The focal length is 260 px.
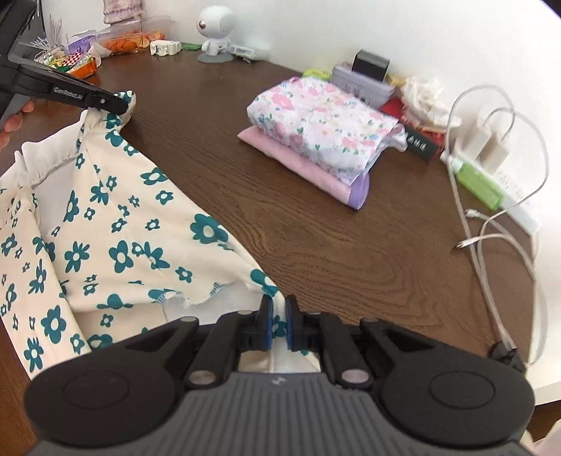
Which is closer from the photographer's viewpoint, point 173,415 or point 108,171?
point 173,415

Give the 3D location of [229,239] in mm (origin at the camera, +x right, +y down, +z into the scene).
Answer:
(-37, 1, 191)

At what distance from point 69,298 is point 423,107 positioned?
472 mm

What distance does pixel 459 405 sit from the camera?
0.038 meters

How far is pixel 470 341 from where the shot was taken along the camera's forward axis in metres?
0.198

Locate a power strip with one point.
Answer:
(515, 200)

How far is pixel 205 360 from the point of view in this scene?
6.2cm

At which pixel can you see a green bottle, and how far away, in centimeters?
(478, 182), 31.1 centimeters

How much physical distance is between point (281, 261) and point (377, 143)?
155 mm

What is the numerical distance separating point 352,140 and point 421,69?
0.857 feet

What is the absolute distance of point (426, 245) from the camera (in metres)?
0.255

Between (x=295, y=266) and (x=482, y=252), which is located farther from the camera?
(x=482, y=252)

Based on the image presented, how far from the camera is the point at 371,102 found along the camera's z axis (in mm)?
363

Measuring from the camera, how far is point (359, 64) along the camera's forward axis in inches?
13.31

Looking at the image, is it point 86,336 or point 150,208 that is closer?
point 86,336

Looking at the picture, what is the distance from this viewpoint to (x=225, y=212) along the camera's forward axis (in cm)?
24.5

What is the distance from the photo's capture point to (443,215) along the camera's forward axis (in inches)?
11.14

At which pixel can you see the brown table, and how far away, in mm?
[315,239], 240 mm

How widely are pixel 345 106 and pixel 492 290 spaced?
282 mm

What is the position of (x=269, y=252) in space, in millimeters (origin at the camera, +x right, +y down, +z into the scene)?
(-9, 12, 228)
